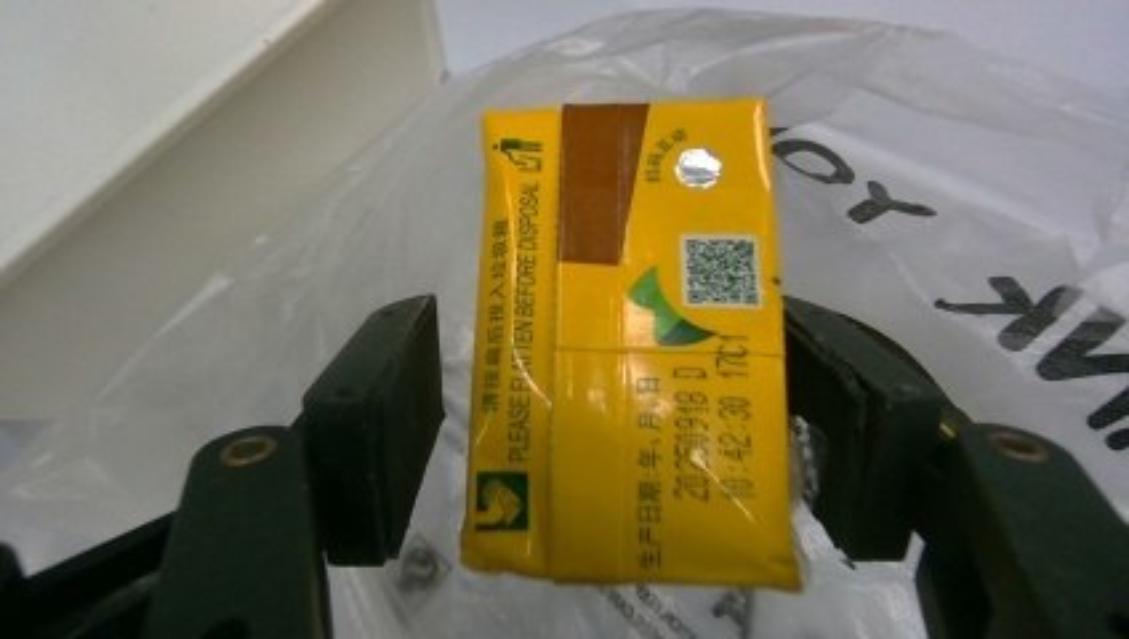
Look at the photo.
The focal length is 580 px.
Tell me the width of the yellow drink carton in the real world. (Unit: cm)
around 3.9cm

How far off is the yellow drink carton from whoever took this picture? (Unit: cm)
around 7.1cm

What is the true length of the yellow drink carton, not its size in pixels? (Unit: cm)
around 6.2cm

